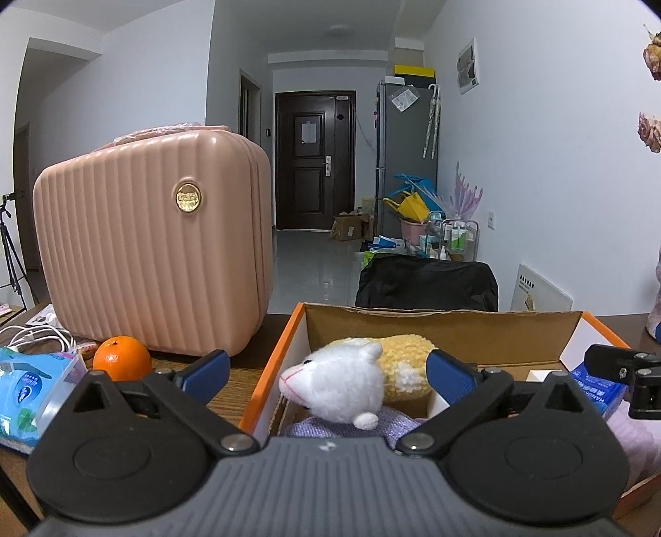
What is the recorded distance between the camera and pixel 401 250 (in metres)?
2.56

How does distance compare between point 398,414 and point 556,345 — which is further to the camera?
point 556,345

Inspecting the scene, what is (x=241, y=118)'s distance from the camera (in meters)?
3.15

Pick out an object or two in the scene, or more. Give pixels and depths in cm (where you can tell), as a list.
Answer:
- lilac cloth (331, 428)
- orange-edged cardboard box (446, 326): 29.2 cm
- pink ribbed case (153, 256): 26.2 cm
- blue wipes pack (29, 388)

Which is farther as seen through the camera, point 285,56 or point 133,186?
point 285,56

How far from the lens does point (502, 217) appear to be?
143.6 cm

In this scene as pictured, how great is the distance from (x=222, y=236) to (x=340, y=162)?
443.8 cm

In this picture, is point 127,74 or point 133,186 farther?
point 127,74

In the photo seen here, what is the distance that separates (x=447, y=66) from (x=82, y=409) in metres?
2.87

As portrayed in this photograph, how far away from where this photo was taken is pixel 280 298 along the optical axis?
7.998 ft

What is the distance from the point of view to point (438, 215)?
206.8cm

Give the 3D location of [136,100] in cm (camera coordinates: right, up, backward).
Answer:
(-175.5, 160.9, -207.7)

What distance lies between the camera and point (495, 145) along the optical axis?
1454mm

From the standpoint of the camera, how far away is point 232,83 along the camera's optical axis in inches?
100.99

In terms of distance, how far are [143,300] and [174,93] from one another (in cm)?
265.2

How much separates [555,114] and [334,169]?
12.354 feet

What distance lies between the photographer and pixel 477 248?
176.2 centimetres

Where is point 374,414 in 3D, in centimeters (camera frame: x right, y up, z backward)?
(2.7, -8.1, -16.8)
